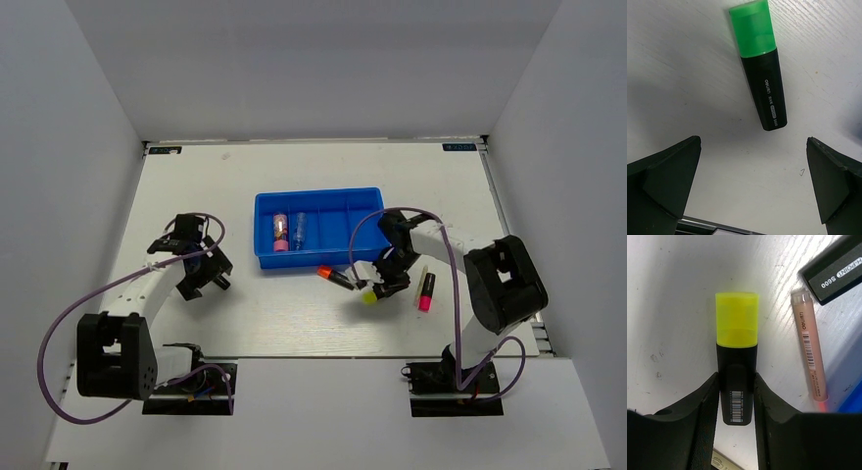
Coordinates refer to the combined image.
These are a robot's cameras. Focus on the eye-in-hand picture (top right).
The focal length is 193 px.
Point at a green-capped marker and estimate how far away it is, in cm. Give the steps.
Position in the image: (759, 68)
Edge pixels: (744, 70), (778, 61)
Span in the image = √((778 - 744)² + (70 - 61)²) = 35 px
Physical span ≈ 2.7 cm
Distance = focal length · physical span / span in the image = 193 · 2.7 / 35 = 14.9 cm
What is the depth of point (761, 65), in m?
0.141
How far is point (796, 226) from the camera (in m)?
0.311
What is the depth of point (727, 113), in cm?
17.6
